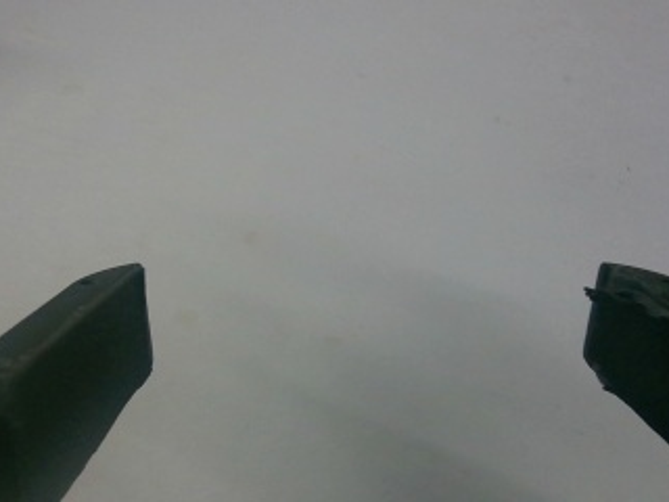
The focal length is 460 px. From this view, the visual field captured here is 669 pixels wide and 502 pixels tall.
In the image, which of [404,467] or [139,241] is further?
[139,241]

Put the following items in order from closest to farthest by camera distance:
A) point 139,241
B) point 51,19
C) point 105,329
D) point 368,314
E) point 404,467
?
point 105,329, point 404,467, point 368,314, point 139,241, point 51,19

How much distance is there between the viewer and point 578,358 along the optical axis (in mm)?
156

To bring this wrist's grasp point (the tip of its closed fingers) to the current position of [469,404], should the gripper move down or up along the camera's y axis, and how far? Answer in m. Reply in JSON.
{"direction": "down", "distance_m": 0.042}

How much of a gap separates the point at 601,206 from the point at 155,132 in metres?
0.21

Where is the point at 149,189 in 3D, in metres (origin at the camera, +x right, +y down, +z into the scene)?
(-0.085, -0.028, 0.207)

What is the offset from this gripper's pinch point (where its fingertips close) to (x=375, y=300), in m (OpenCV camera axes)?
(0.009, 0.010, 0.059)

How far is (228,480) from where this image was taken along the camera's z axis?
141 millimetres

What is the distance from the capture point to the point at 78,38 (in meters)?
0.28

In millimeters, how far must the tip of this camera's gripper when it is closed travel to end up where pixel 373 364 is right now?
56

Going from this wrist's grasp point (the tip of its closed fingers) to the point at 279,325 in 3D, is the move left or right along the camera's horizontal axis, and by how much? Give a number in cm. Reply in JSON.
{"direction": "left", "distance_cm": 2.7}

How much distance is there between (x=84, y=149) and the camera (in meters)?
0.22

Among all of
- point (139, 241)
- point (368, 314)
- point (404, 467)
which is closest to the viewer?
point (404, 467)

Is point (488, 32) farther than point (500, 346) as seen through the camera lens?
Yes

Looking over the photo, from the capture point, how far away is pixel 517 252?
18.0 cm

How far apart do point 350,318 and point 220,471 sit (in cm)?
6.7

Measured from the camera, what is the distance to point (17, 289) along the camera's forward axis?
18.1 centimetres

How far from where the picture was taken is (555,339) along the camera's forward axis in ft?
0.53

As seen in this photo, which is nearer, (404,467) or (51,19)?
(404,467)

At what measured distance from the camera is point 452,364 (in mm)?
157

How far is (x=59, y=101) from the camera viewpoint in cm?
24.5

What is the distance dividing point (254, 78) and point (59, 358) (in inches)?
8.32

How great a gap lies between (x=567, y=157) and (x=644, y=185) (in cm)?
3.2

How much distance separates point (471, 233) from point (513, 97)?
8.7 cm

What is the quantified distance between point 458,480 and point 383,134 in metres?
0.15

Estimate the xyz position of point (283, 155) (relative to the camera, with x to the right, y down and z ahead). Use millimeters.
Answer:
(-24, -45, 214)

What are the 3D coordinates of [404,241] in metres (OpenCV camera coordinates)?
(0.028, -0.004, 0.185)
